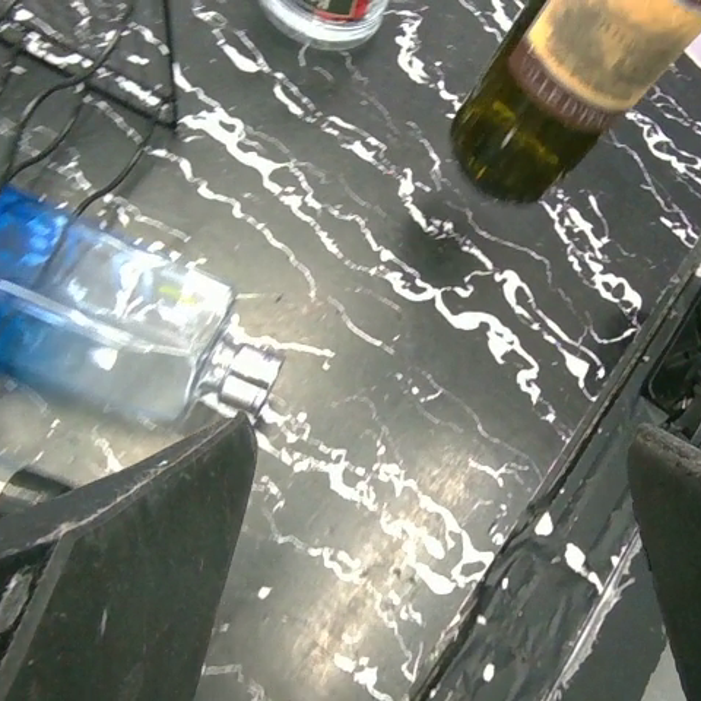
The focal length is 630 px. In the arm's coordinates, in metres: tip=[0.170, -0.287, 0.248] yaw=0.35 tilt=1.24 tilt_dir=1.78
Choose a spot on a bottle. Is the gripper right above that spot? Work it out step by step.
Bottle: at (587, 51)
Where the gripper would land: (289, 515)
Gap right in the image: about 0.091 m
Gap up in the image: about 0.192 m
Image right, in the arm's axes = (cos(yaw), sin(yaw)) = (cos(0.35), sin(0.35)) = (0.939, 0.343)
Image up, in the arm's axes = (-sin(yaw), cos(yaw)) = (-0.343, 0.939)
Move = gap right * image right + gap up * image up = 0.091 * (0.939, 0.343) + 0.192 * (-0.343, 0.939) = (0.020, 0.212) m
Goal = tip + move = (0.170, -0.287) + (0.020, 0.212) = (0.190, -0.075) m
Distance to move = sqrt(0.020^2 + 0.212^2) = 0.213 m
Lined up (within 0.02 m)? 0.213 >= 0.02, so no
